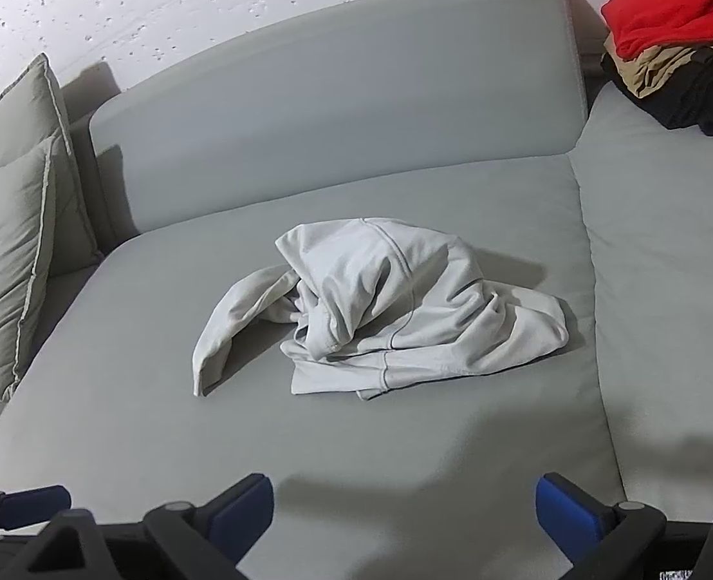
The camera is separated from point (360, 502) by 30.5 cm.
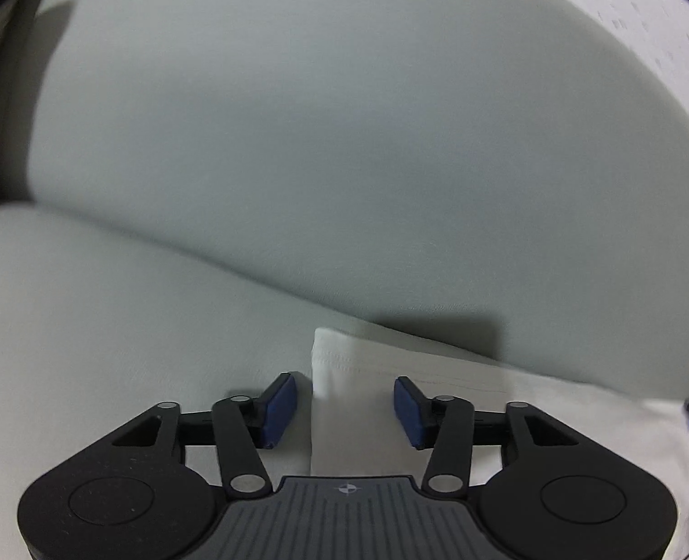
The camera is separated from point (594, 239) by 17.7 cm.
